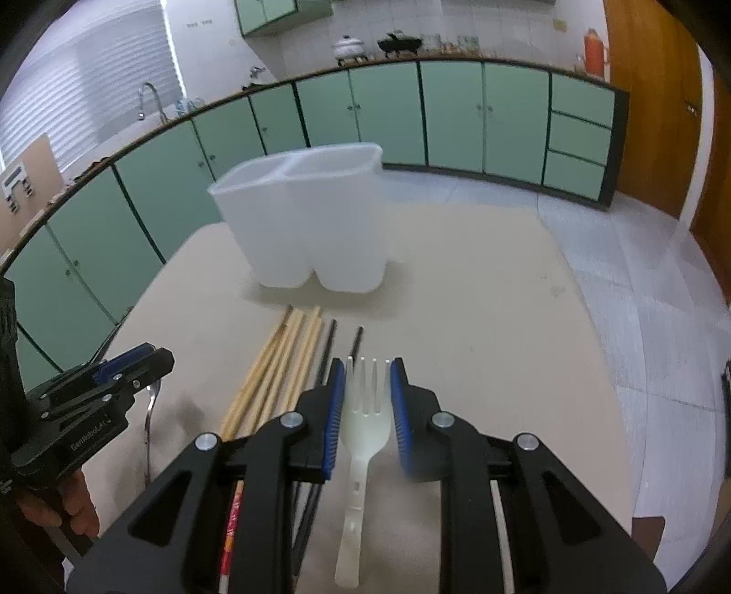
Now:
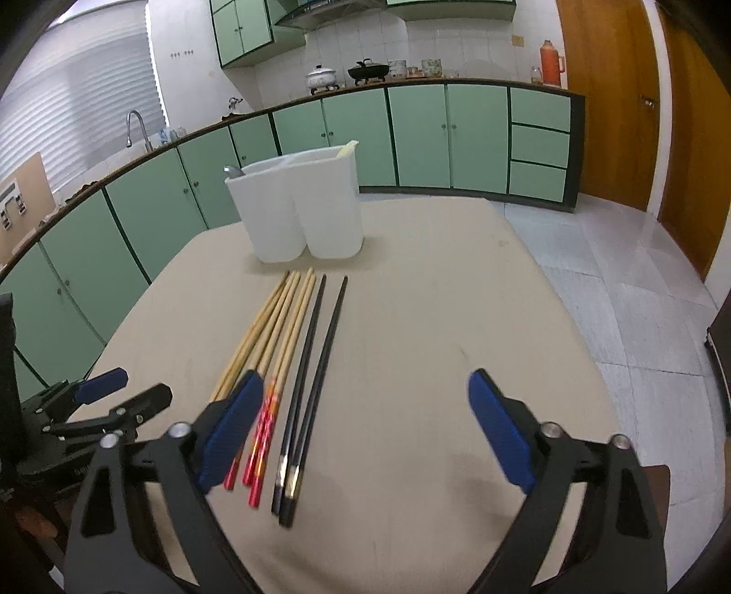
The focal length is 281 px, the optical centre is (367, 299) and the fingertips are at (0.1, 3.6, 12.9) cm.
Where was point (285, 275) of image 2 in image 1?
[286, 313]
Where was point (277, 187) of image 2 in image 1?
[275, 202]
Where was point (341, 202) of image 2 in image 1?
[357, 226]
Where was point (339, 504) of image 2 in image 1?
out of view
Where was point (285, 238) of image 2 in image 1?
[287, 261]
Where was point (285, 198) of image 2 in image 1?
[285, 217]
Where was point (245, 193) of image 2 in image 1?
[235, 207]
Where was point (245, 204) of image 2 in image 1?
[236, 219]
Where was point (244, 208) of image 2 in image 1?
[236, 224]
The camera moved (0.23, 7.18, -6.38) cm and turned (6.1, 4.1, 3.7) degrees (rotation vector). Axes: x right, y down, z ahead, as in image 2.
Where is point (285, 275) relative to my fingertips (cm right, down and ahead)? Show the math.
Same point in image 1: (286, 313)
Lens distortion: small
With the camera's turn undone = (286, 313) rotated by (-6.1, -4.1, -3.7) degrees = (265, 350)
Shift in y = 350 - 275 = 75 px
Pixels from centre = 350 - 299 = 51 px
Depth = (focal length * move down - pixels from centre * move ahead) / shift = (281 * 7.18 - 51 * (-6.38)) / 75 = (2017.58 - (-325.38)) / 75 = 2342.96 / 75 = 31.2 cm
Right of the camera: about -9.4 cm
Down from the camera: about -2.8 cm
Offset = (right, down, depth) - fingertips = (-9.4, -2.8, 31.2) - (0.1, 3.6, 12.9) = (-9.5, -6.4, 18.3) cm
Between the fingers? no
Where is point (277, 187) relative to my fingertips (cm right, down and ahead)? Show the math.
Same point in image 1: (275, 202)
Lens distortion: too large to triangulate
Depth by eye: about 27.1 cm
Right of the camera: about -9.6 cm
Down from the camera: about -12.0 cm
Offset = (right, down, depth) - fingertips = (-9.6, -12.0, 27.1) - (0.1, 3.6, 12.9) = (-9.7, -15.6, 14.2) cm
Between the fingers? no
